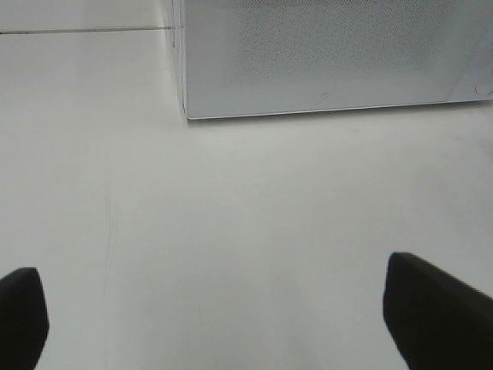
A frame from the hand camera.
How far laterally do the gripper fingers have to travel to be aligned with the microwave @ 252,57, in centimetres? Roughly 4.3 cm right.
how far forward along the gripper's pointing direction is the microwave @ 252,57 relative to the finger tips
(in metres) Roughly 0.375 m.
